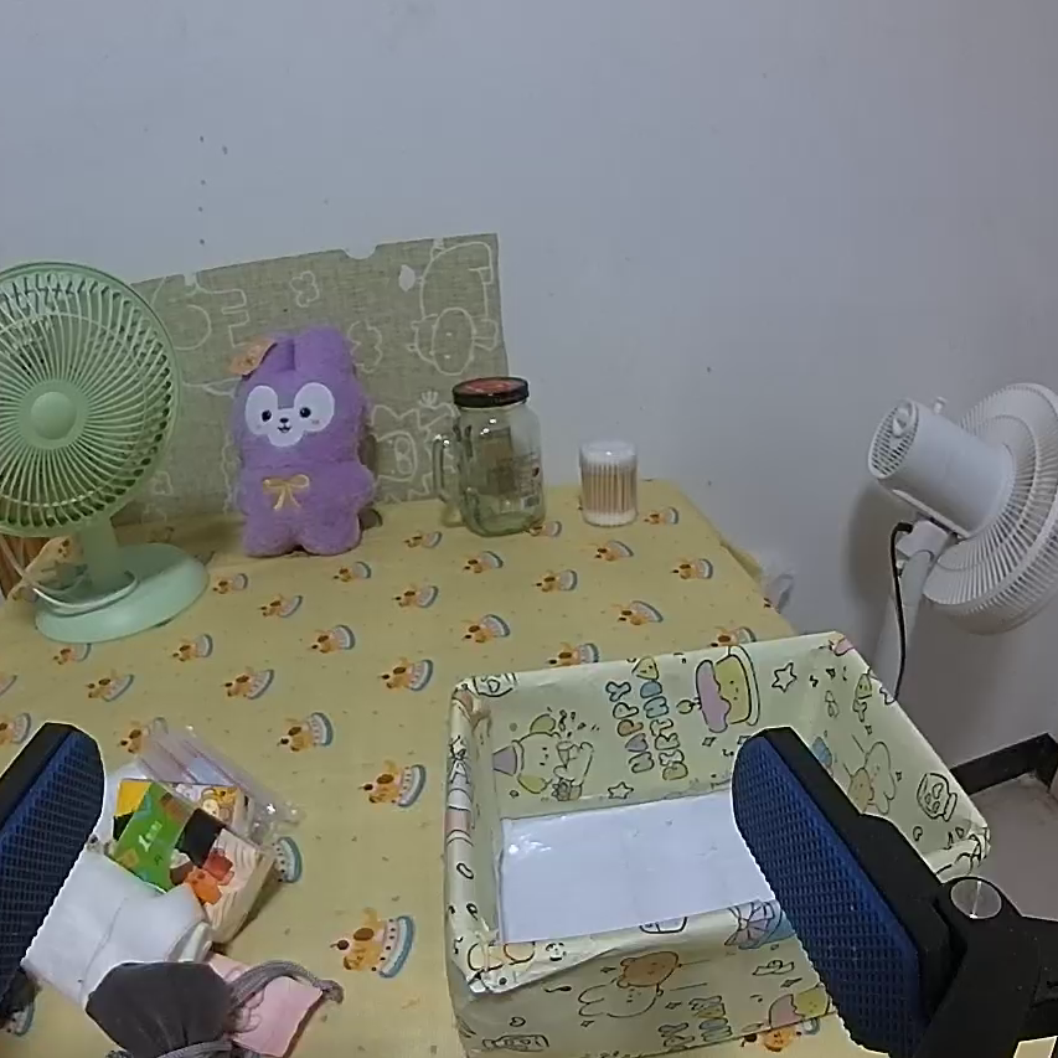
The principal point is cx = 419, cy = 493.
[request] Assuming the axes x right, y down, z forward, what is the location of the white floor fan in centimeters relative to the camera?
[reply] [62.9, -3.0, 64.1]
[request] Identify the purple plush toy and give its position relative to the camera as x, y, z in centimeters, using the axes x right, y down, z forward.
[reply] [-11.1, -10.3, 73.0]
